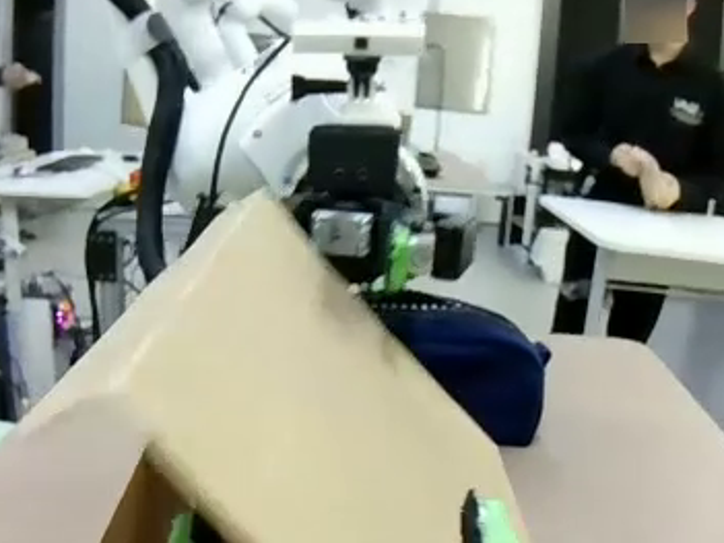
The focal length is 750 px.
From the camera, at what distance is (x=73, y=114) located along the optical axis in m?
5.542

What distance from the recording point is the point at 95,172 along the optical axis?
7.758 ft

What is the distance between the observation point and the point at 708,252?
1.470 m

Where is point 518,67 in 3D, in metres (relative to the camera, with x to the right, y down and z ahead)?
(1.224, -1.595, 5.632)

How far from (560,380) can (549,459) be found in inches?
6.60

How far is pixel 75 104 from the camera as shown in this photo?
5.522 metres

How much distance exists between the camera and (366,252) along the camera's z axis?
0.395 metres

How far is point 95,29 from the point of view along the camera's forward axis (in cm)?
538.4

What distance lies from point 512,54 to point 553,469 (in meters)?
5.491

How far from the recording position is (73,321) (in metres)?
2.439

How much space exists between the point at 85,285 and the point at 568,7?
4632 mm

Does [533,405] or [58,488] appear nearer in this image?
[58,488]

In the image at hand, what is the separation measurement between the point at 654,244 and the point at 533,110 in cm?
445.3

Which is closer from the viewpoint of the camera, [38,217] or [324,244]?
[324,244]

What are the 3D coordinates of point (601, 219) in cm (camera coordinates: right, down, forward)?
(55.8, -12.4, 169.3)

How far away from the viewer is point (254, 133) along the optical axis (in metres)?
0.483

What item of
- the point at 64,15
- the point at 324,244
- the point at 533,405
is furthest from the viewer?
the point at 64,15
